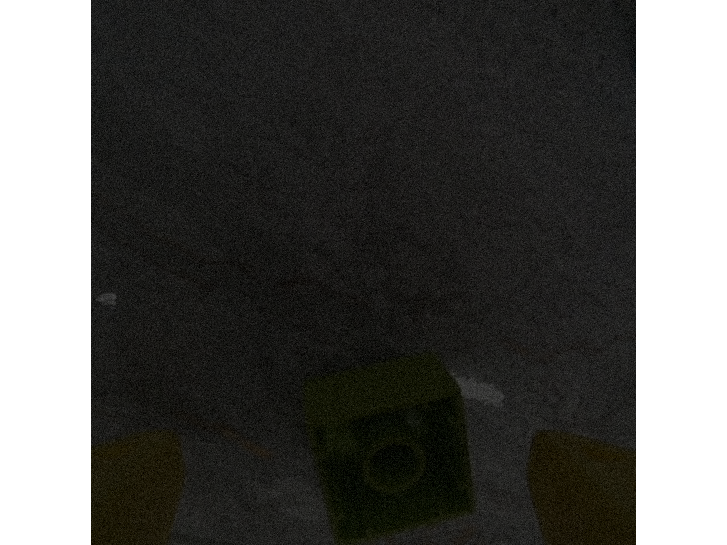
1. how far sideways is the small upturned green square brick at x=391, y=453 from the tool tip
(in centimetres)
right: 0.8 centimeters
